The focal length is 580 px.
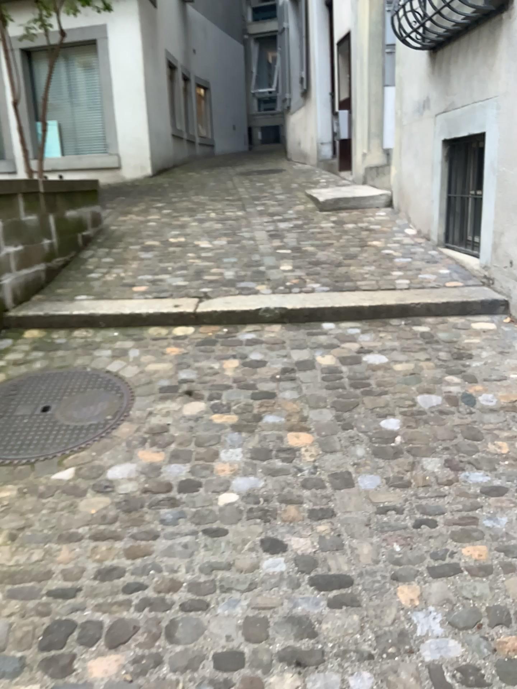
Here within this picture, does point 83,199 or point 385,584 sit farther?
point 83,199

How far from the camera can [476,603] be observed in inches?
62.2

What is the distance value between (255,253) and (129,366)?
1.70 m

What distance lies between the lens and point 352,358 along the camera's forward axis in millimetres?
2824

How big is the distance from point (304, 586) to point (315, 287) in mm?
2119

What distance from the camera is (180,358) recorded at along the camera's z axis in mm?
2848

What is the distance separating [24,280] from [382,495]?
246 cm

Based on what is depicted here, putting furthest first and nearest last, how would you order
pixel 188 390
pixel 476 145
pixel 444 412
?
pixel 476 145, pixel 188 390, pixel 444 412

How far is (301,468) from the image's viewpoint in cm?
211

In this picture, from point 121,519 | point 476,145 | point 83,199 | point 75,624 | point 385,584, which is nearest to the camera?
point 75,624

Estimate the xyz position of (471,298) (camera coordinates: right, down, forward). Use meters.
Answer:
(1.21, -0.22, 3.28)

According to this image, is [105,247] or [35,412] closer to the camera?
[35,412]

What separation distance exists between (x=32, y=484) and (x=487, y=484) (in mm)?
1581

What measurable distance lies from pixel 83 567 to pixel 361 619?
813 mm

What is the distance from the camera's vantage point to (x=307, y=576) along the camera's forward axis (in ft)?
5.54

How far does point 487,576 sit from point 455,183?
9.29ft

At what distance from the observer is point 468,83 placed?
345cm

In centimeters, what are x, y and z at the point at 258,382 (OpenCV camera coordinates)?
(1, 21, 263)

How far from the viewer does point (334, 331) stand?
10.2ft

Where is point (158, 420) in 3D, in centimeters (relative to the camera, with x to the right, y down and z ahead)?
(-41, 34, 238)

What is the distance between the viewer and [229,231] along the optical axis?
4.76 m

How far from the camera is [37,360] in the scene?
2896mm

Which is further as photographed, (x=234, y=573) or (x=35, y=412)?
(x=35, y=412)
